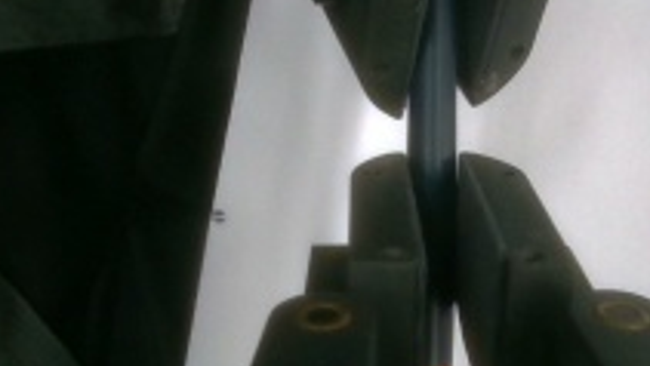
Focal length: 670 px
Depth of the thin blue-and-yellow stick at x=432, y=109 from the viewer in cm? Round it. -> 9 cm
Say the depth of the point at x=543, y=309. Measure in cm. Round it. -> 7 cm
Report the point-to-point distance between the thin blue-and-yellow stick at x=432, y=109 and the point at x=56, y=139. Measure in cm. Round it. -> 18 cm
For my depth test, please say which of the point at x=220, y=158 and the point at x=426, y=84 is the farther object. -> the point at x=220, y=158
Looking at this photo, what's the depth of the point at x=577, y=204 in cm? Round it. -> 16 cm
How far does the camera sit from the point at x=66, y=124 in cm? Round it. -> 24 cm
